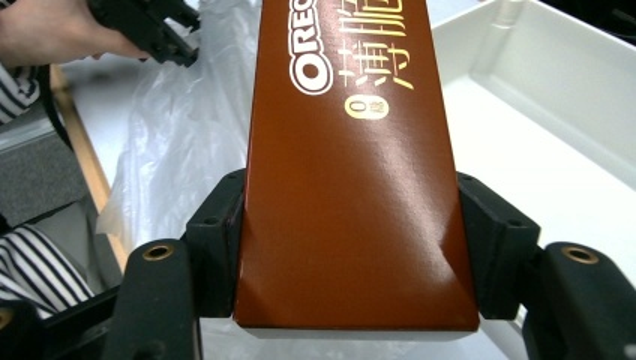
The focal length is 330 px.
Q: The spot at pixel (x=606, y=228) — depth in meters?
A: 0.253 m
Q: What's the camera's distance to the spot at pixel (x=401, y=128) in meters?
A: 0.095 m
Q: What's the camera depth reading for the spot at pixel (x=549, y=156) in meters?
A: 0.292 m
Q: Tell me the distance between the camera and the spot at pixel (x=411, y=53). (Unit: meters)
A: 0.111 m
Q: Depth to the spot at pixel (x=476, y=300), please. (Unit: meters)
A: 0.078 m
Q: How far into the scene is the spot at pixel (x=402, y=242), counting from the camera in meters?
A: 0.083 m
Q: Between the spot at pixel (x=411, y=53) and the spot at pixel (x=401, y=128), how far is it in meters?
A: 0.033 m
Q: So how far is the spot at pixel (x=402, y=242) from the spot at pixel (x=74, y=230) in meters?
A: 0.435 m
